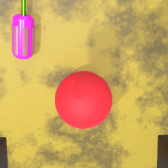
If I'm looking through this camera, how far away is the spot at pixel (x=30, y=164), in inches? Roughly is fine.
The spot at pixel (x=30, y=164) sits about 12 inches away.

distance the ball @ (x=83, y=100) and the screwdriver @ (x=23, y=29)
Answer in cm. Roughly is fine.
That's roughly 9 centimeters.

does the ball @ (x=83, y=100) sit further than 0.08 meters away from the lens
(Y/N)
Y.

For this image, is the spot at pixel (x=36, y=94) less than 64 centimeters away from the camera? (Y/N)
Y.

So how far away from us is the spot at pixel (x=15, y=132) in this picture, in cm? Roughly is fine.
About 28 centimeters from the camera.

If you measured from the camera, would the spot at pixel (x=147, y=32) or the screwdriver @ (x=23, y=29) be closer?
The screwdriver @ (x=23, y=29), it seems.

